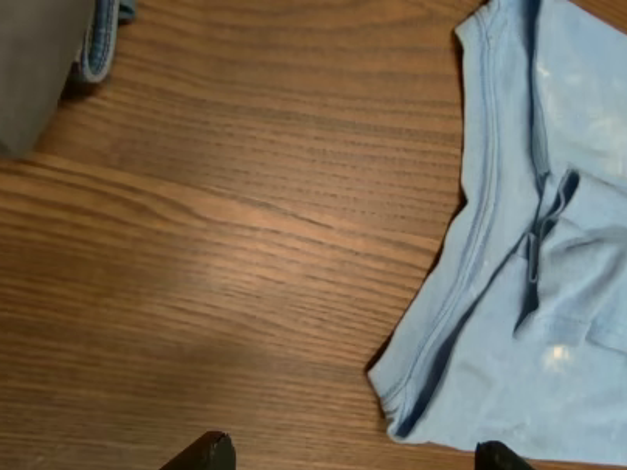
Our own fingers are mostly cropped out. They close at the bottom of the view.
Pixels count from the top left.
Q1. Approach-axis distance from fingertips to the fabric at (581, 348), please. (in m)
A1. 0.185 metres.

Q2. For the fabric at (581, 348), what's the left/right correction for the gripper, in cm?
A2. 13.6 centimetres right.

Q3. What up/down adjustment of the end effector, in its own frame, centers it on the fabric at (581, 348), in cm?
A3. 9.8 centimetres down.

